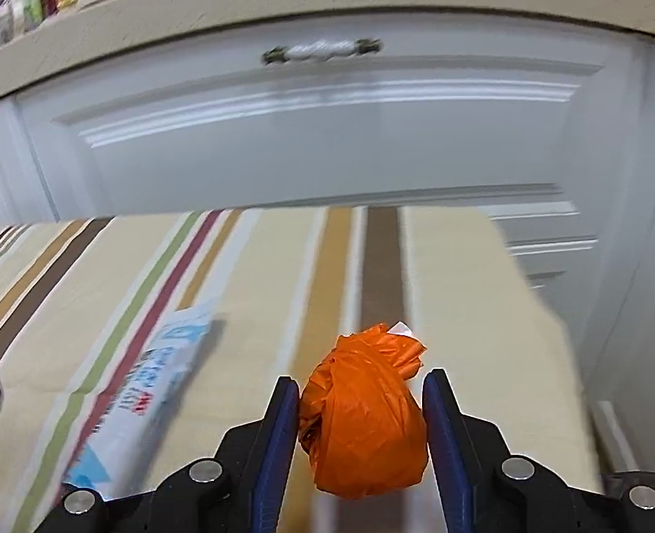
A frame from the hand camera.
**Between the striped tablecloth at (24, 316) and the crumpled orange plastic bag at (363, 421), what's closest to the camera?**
crumpled orange plastic bag

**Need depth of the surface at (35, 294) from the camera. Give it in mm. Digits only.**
310

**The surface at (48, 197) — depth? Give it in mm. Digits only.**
500

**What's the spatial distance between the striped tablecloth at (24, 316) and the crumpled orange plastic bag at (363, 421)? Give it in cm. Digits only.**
31.0

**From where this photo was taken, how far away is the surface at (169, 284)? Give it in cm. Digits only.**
29.8

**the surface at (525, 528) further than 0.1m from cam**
No.

